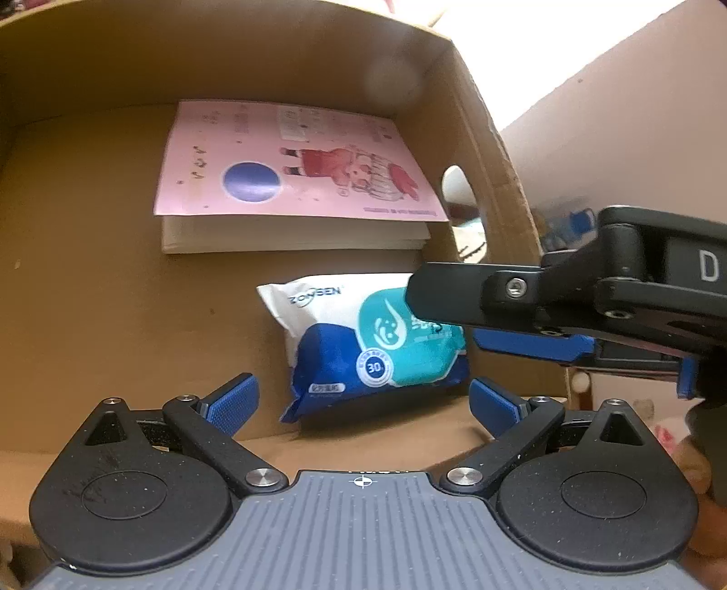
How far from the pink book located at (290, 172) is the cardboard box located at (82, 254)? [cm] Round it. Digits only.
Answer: 15
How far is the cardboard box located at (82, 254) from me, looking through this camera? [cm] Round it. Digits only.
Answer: 16
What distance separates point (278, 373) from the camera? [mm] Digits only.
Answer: 200
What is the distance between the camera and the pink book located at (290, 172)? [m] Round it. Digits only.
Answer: 0.20
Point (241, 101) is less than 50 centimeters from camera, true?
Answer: Yes.
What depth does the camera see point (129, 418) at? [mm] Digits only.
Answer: 76
